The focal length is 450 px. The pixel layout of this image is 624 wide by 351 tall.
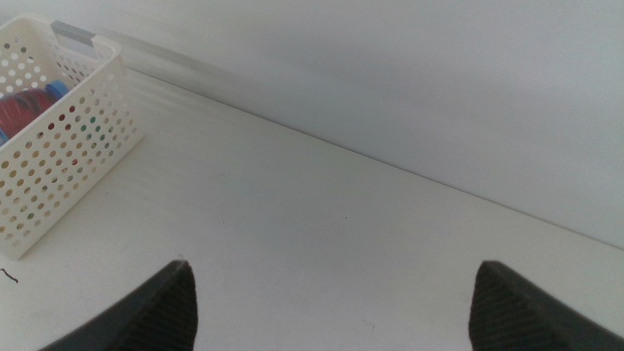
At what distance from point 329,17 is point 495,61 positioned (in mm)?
176

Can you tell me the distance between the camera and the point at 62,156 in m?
0.520

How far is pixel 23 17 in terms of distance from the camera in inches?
22.82

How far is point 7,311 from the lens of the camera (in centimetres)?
48.3

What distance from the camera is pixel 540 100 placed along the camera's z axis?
1.480 ft

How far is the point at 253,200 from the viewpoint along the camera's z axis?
0.578 meters

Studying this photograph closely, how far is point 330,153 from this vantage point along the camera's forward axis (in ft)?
2.061

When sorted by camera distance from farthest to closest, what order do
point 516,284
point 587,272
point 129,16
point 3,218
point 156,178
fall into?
point 129,16 > point 156,178 > point 587,272 > point 3,218 > point 516,284

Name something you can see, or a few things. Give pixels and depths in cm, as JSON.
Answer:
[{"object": "bin", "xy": [62, 144], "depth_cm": 51.6}]

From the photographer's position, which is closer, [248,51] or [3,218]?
[3,218]

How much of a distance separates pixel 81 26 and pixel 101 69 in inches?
9.98

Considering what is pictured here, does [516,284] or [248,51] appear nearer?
[516,284]

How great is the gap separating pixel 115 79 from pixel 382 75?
321 millimetres

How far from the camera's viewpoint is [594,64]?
1.320 ft

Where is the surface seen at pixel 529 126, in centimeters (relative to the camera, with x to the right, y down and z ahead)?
(22.5, -5.1, 47.8)

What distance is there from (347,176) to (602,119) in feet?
0.941

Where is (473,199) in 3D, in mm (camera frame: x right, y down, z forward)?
(204, 30, 580)

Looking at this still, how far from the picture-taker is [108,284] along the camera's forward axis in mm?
504
